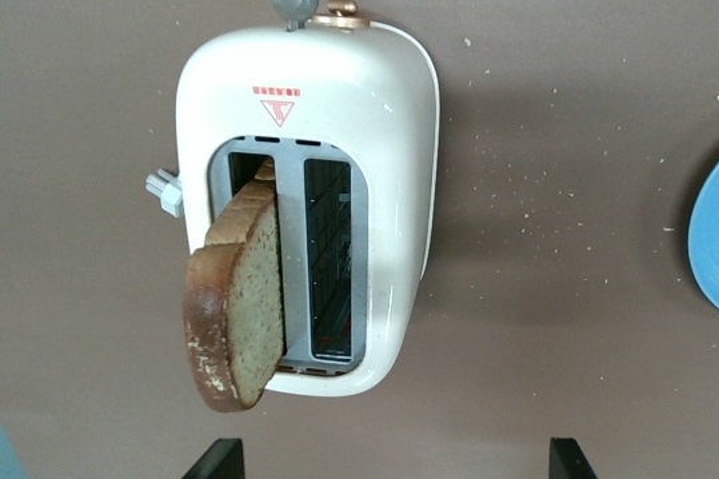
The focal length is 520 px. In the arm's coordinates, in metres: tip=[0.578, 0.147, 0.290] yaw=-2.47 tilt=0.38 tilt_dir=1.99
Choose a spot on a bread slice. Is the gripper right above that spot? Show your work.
Bread slice: pixel (232, 294)
Where the gripper would land: (452, 172)
Gap right in the picture ≈ -0.087 m
Gap up in the picture ≈ 0.011 m (measured parallel to the ground, though from here the point appears below the landing spot)
Picture right, in the arm's axes = (cos(yaw), sin(yaw)) = (cos(-2.47), sin(-2.47)) = (-0.783, -0.622)
Picture up, in the arm's axes = (-sin(yaw), cos(yaw)) = (0.622, -0.783)
Move = gap right × picture right + gap up × picture up = -0.087 × (-0.783, -0.622) + 0.011 × (0.622, -0.783) = (0.075, 0.046) m
New position = tip + move = (0.578, 0.147) + (0.075, 0.046) = (0.653, 0.193) m
Length of the move = √(0.075² + 0.046²) = 0.088 m
Lined up (within 0.02 m)? 0.088 ≥ 0.02, so no
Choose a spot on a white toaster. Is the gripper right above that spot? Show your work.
White toaster: pixel (330, 95)
Where the gripper would land: (452, 172)
Gap right in the picture ≈ -0.051 m
Gap up in the picture ≈ 0.087 m
Picture right, in the arm's axes = (cos(yaw), sin(yaw)) = (cos(-2.47), sin(-2.47)) = (-0.783, -0.622)
Picture up, in the arm's axes = (-sin(yaw), cos(yaw)) = (0.622, -0.783)
Move = gap right × picture right + gap up × picture up = -0.051 × (-0.783, -0.622) + 0.087 × (0.622, -0.783) = (0.094, -0.036) m
New position = tip + move = (0.578, 0.147) + (0.094, -0.036) = (0.672, 0.111) m
Length of the move = √(0.094² + (-0.036)²) = 0.101 m
Lined up (within 0.02 m)? 0.101 ≥ 0.02, so no
